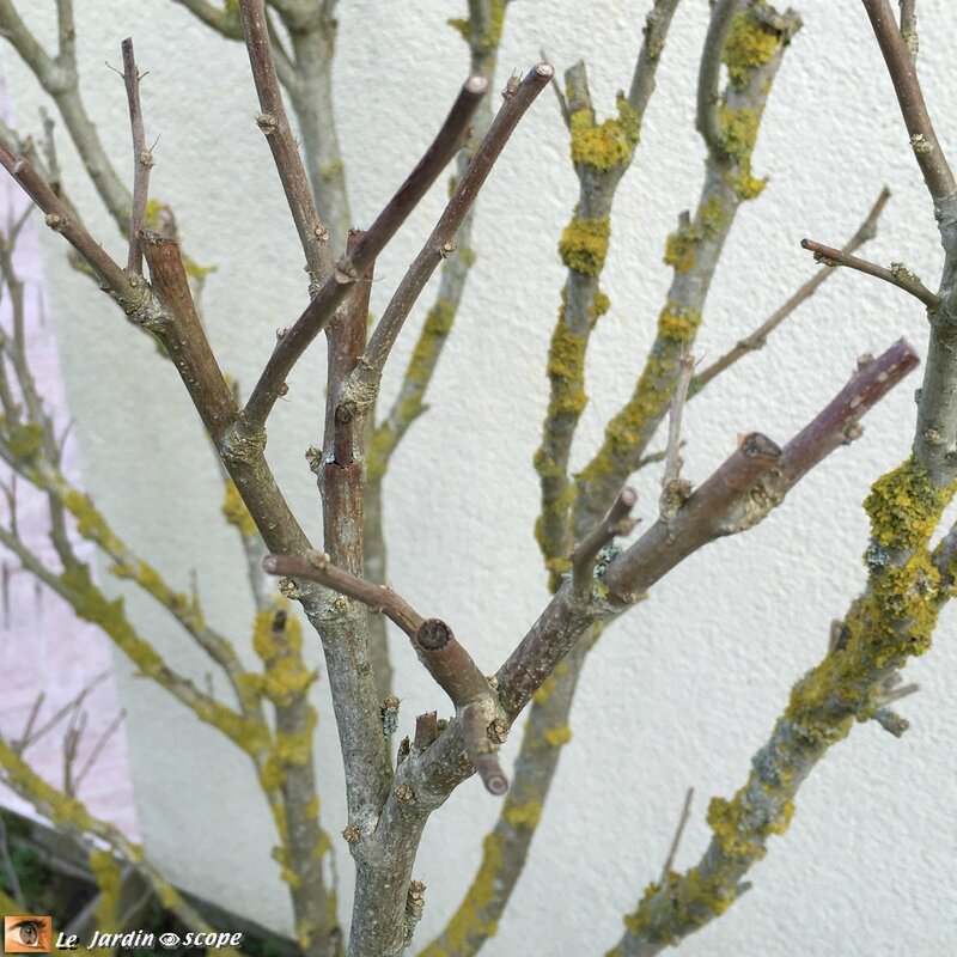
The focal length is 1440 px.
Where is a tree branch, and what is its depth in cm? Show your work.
Position in the image: (363, 254)
Opposite edges: (245, 426), (487, 81)
Apparent size = √((487 − 245)² + (426 − 81)²) = 421 px
True size ≈ 15.0 cm
Depth = focal length × true size / apparent size = 1440 × 15.0 / 421 = 51.3 cm
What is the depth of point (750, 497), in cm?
52.8
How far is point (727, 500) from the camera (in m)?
0.525
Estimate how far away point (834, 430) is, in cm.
50.7
